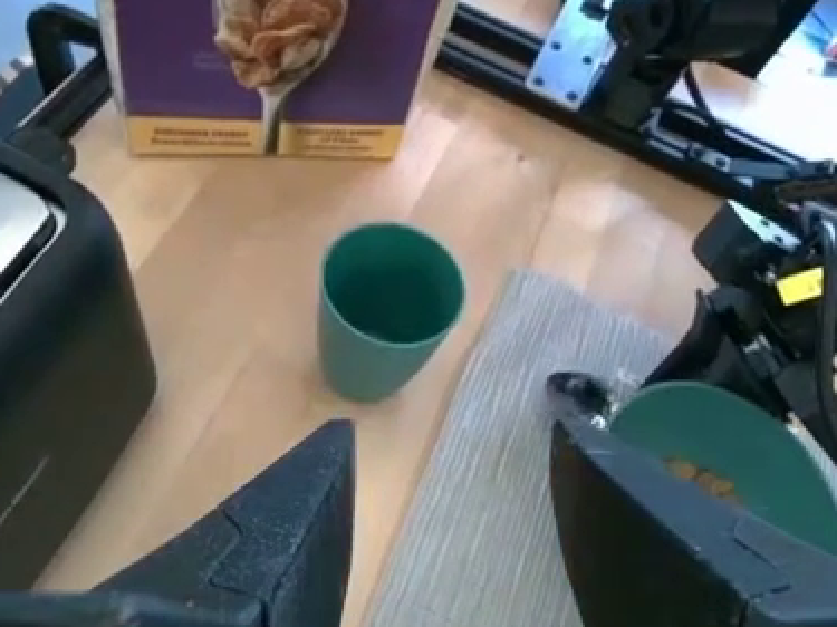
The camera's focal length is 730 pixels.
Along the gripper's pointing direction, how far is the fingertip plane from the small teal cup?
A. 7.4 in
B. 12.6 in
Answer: B.
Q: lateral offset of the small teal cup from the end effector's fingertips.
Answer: 0.2 in to the left.
